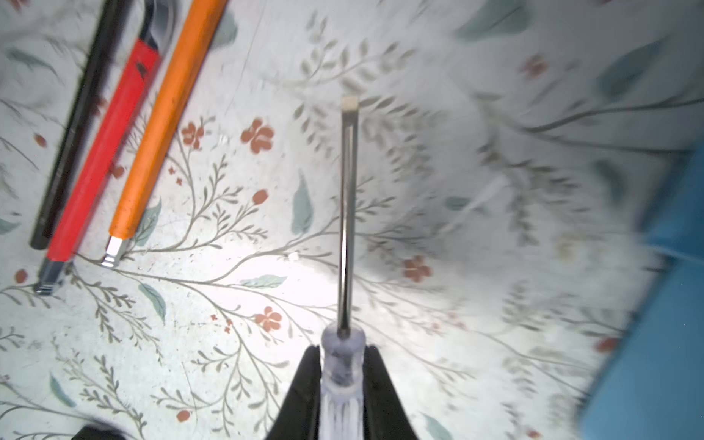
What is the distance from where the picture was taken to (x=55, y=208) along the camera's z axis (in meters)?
0.14

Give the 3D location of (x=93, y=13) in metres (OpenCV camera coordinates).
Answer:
(-0.133, -0.101, 0.125)

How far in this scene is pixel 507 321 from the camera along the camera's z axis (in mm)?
138

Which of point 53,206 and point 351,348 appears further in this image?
point 53,206

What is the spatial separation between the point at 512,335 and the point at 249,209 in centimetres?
15.4

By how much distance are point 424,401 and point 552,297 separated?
0.09 meters

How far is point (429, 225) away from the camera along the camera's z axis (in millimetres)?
132

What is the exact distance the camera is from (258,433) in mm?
162

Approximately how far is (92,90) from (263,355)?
0.16 meters

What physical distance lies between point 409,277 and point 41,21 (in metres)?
0.23

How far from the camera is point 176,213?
141 millimetres

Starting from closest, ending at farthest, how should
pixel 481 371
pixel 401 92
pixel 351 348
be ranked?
pixel 351 348
pixel 401 92
pixel 481 371

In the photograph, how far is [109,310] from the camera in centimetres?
15.5

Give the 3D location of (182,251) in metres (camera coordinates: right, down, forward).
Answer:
(-0.098, 0.017, 0.144)

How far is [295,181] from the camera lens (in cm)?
13.2

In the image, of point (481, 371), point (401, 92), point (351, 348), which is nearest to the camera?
point (351, 348)

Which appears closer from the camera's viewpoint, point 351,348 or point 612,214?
point 351,348

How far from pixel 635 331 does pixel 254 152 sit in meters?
0.21

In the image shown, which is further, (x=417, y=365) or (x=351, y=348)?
(x=417, y=365)

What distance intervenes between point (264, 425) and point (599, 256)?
0.21m

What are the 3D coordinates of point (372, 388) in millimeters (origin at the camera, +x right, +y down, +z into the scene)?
(5, 38, 63)

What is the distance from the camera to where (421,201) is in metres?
0.13

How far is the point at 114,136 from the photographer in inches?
5.01
